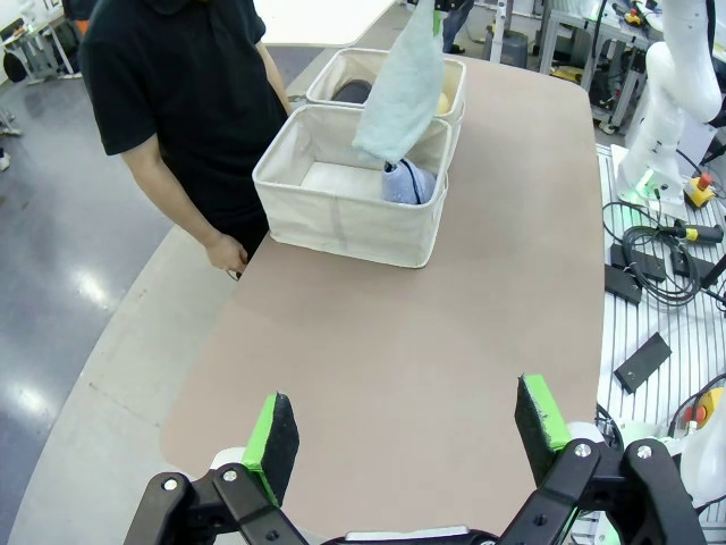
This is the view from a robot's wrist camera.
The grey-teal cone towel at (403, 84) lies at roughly 47.1 cm from the camera.
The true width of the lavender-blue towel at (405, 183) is 5.9 cm.
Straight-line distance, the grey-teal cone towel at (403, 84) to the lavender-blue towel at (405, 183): 13.6 cm.
